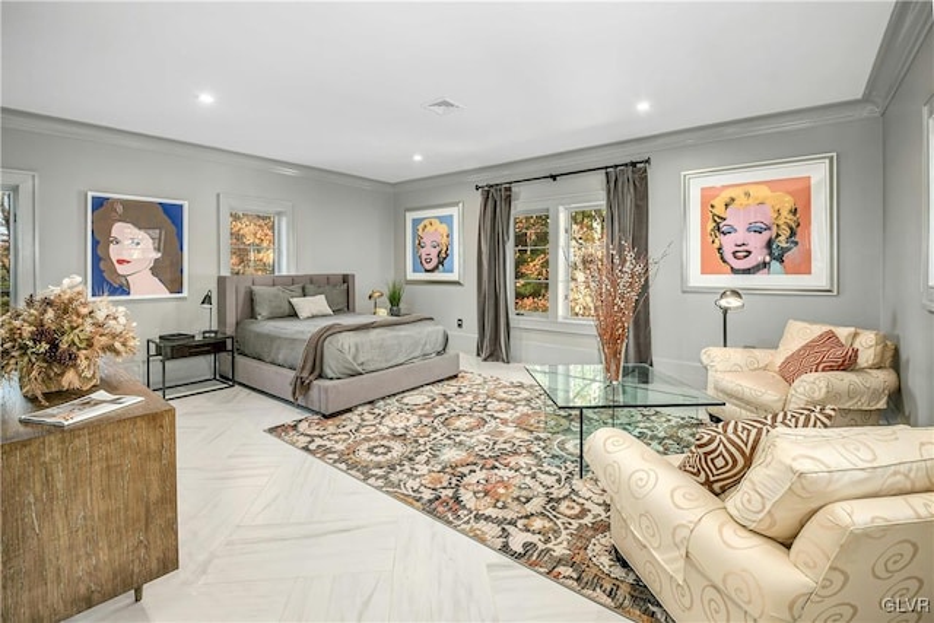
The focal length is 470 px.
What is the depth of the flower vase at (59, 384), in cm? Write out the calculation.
Opposite edges: (19, 386), (100, 380)
Actual span ≈ 32.0 cm
Span in the image = √((100 − 19)² + (386 − 380)²) = 81 px
Depth = focal length × actual span ÷ span in the image = 470 × 32.0 ÷ 81 = 185.7 cm
